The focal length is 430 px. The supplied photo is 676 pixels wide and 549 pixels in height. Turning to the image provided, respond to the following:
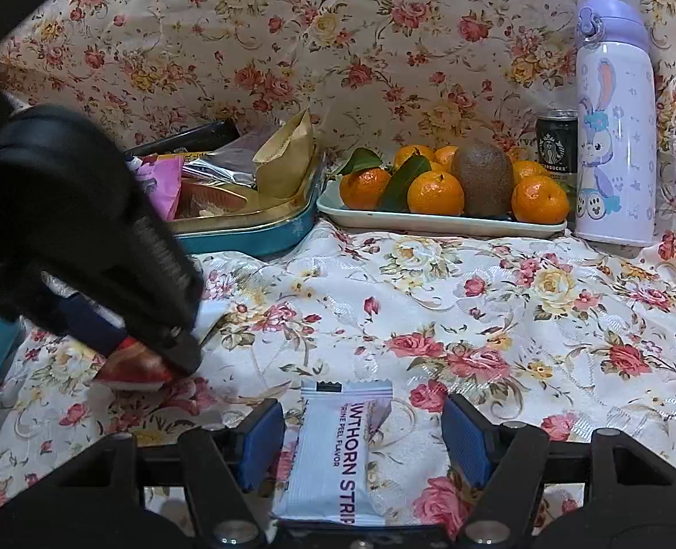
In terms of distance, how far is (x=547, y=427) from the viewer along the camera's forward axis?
0.145m

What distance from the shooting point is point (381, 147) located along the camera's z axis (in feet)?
1.391

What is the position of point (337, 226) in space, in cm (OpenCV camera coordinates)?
(-0.1, -3.5, 31.0)

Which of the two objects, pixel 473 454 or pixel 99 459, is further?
pixel 473 454

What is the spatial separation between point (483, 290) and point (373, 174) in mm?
128

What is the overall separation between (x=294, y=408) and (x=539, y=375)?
109 mm

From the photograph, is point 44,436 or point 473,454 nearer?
point 473,454

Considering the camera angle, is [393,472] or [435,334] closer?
[393,472]

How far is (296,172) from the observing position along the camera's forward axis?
0.319 m

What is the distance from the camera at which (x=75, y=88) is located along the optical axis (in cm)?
40.3

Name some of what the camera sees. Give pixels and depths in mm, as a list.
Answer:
- tabletop [526,317]: 206 mm
- white packet [332,449]: 125 mm
- fruit tray [441,223]: 288 mm

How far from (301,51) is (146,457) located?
0.373 meters

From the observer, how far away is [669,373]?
0.513 feet

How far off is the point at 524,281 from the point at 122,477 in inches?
8.75

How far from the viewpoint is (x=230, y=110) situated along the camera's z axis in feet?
1.381

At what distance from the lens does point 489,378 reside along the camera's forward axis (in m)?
0.171

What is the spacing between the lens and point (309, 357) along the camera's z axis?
0.198 m

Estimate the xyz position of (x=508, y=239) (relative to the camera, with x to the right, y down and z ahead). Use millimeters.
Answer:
(116, -25, 277)
